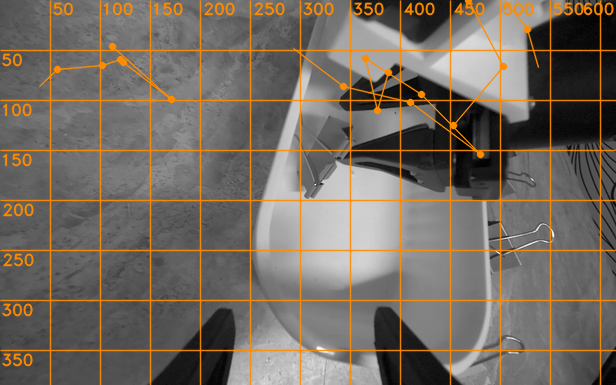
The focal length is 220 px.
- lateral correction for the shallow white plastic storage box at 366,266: right
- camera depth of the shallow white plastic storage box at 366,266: 18.2cm
